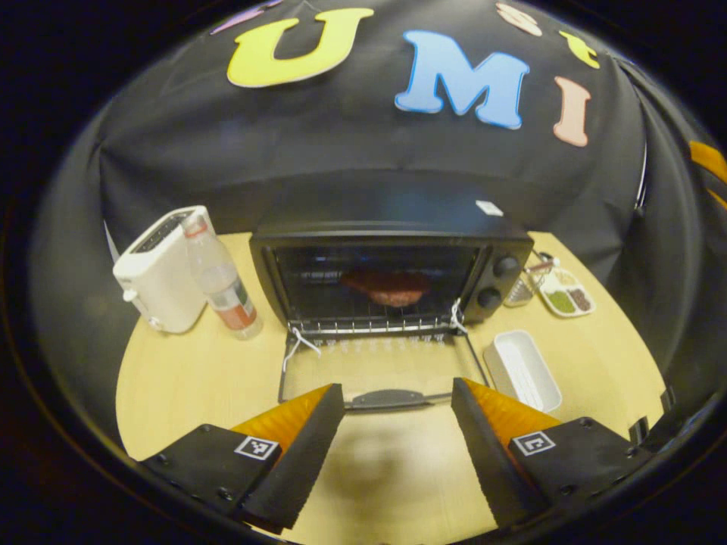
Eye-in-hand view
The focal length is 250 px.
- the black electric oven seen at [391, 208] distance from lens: 28.9 cm
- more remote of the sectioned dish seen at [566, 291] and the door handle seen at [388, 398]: The sectioned dish
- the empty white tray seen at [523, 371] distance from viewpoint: 26.9 cm
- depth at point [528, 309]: 38.0 cm
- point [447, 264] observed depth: 31.2 cm
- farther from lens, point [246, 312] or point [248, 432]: Point [246, 312]
